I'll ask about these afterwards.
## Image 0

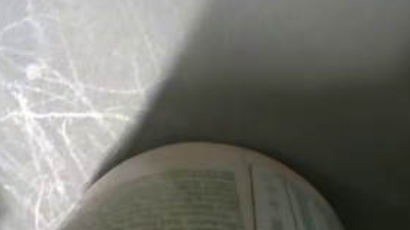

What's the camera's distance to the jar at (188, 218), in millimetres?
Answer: 72
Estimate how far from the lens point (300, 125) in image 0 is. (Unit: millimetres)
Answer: 106
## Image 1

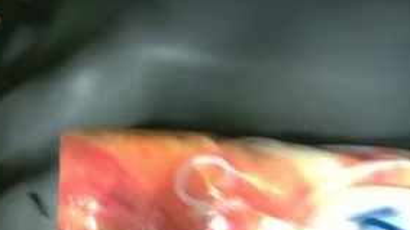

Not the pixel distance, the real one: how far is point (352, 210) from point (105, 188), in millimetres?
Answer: 48
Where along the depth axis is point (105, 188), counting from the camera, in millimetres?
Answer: 95
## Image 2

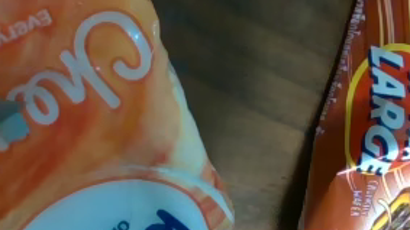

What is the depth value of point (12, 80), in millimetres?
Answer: 68
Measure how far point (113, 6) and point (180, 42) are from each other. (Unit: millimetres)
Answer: 30
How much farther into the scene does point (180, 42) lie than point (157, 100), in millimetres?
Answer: 25
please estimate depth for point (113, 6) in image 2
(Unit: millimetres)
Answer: 71
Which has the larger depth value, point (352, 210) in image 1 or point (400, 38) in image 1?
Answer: point (400, 38) in image 1
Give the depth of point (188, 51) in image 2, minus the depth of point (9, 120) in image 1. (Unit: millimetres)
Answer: -26
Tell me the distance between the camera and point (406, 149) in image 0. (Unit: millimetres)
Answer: 105
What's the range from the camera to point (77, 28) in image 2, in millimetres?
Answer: 69
